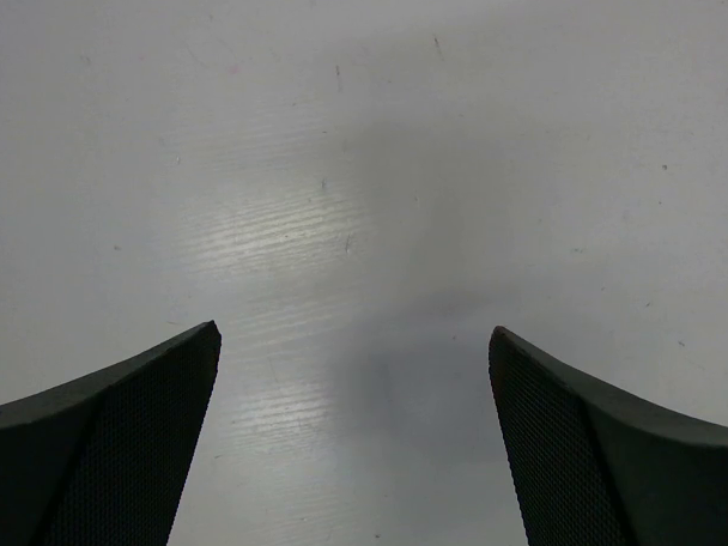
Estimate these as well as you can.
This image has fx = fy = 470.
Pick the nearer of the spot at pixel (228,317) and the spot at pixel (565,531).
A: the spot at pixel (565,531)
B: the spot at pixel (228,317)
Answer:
A
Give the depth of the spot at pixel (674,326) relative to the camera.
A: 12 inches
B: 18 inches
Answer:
A
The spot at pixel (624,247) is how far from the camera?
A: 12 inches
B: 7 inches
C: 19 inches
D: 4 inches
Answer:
A
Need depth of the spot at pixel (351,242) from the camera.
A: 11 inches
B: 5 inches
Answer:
A
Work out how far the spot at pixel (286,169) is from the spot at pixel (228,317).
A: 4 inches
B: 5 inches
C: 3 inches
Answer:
A
